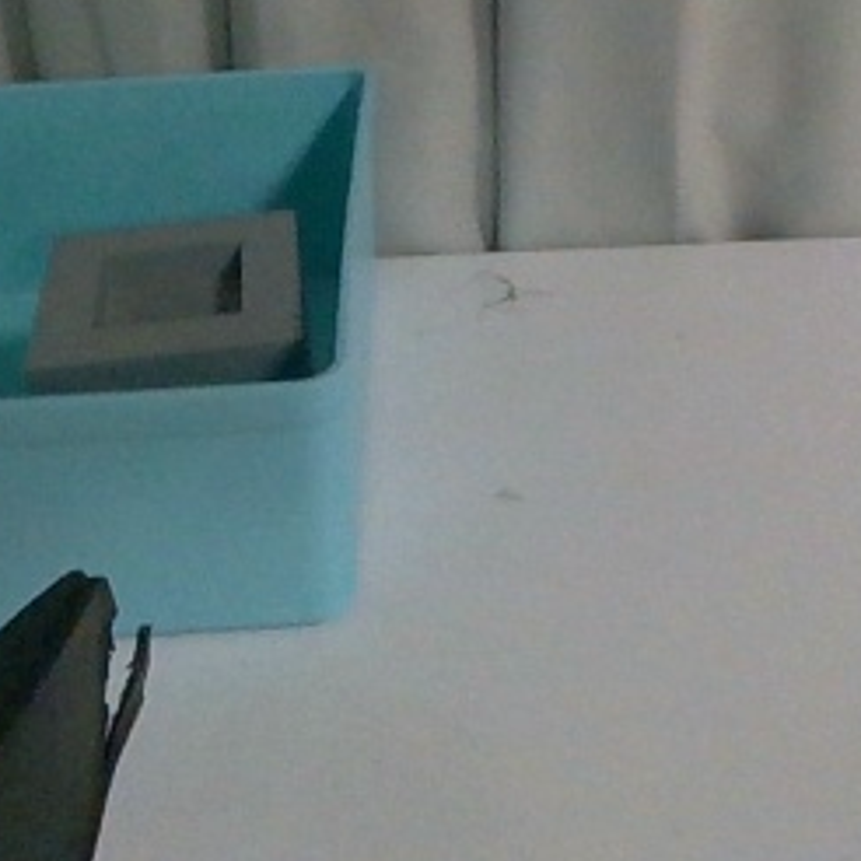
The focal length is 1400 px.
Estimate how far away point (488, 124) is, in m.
0.630
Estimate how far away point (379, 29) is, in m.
0.595
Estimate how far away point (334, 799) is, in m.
0.401
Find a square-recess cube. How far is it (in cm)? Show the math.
Position in the image: (201, 299)
Edge pixels: (38, 314), (299, 293)
Span in pixels = √((299 − 38)² + (314 − 293)²) = 262 px
Physical span ≈ 8.8 cm
Depth = focal length × physical span ÷ span in pixels = 1400 × 8.8 ÷ 262 = 47.0 cm
